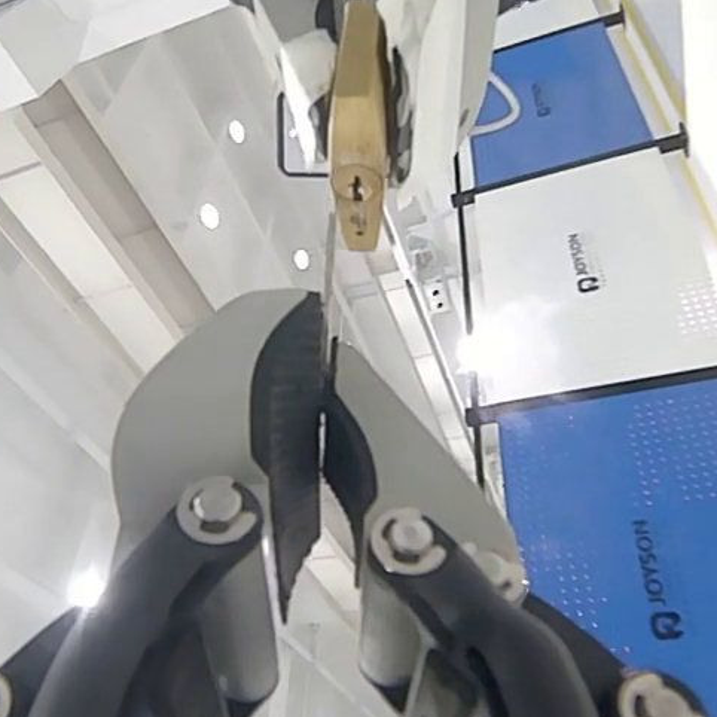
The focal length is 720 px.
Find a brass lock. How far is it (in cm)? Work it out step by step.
Position in the image: (357, 124)
Edge pixels: (359, 0), (359, 252)
Size in pixels = 252 - 0 = 252 px
Actual size ~ 5.2 cm
Distance from the camera = focal length * actual size / size in pixels = 720 * 5.2 / 252 = 14.9 cm
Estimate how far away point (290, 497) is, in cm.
10.6
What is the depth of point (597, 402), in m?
2.58
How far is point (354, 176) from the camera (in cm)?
15.2
